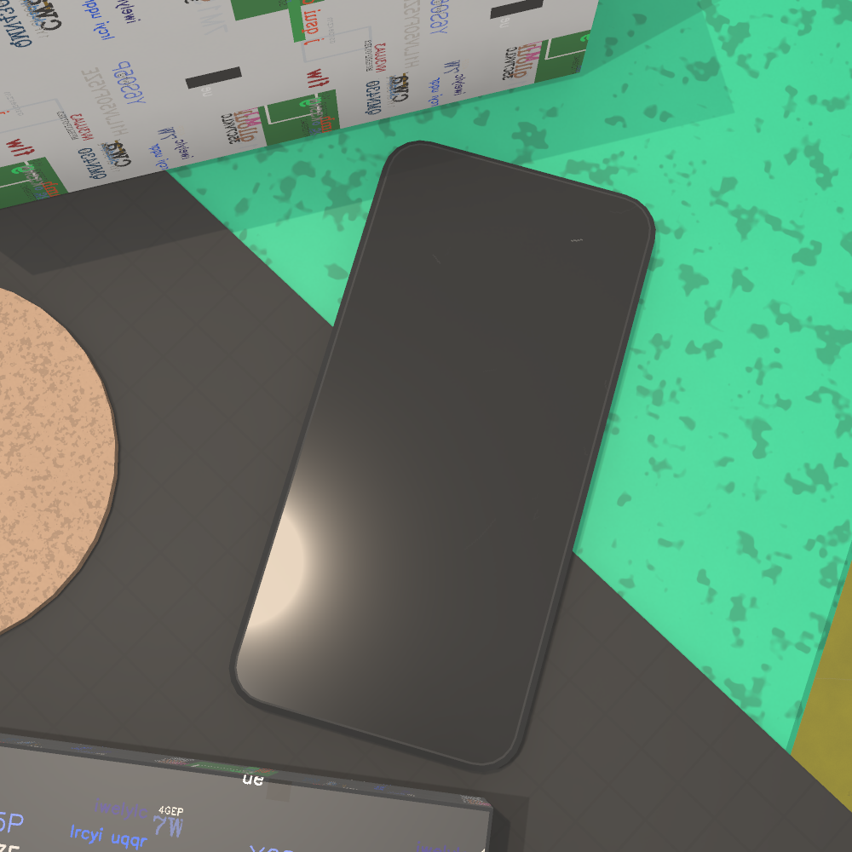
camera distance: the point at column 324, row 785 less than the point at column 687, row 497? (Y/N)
Y.
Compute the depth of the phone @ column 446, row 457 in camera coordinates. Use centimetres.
34.4
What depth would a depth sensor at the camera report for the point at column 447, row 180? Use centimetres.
35.8
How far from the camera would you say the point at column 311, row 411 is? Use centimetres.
34.6
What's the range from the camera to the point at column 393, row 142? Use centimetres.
37.2
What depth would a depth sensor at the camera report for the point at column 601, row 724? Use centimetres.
33.9
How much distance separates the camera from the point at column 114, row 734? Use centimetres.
33.8
